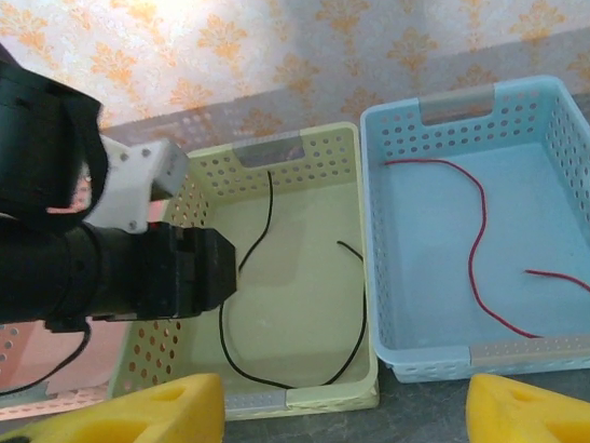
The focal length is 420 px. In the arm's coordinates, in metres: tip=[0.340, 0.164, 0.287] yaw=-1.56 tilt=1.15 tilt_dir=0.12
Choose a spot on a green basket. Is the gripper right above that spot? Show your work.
Green basket: at (293, 147)
Where the gripper would land: below the image
Gap right in the image ~ -0.107 m
Gap up in the image ~ 0.345 m
Image right, in the arm's axes = (cos(yaw), sin(yaw)) = (cos(-1.56), sin(-1.56)) = (0.011, -1.000)
Image up, in the arm's axes = (-sin(yaw), cos(yaw)) = (1.000, 0.011)
Move = gap right * image right + gap up * image up = -0.107 * (0.011, -1.000) + 0.345 * (1.000, 0.011) = (0.344, 0.111) m
Target = tip + move = (0.340, 0.164) + (0.344, 0.111) = (0.684, 0.275) m
Length of the move = sqrt(0.344**2 + 0.111**2) = 0.361 m
Lined up (within 0.02 m)? 0.361 >= 0.02, so no
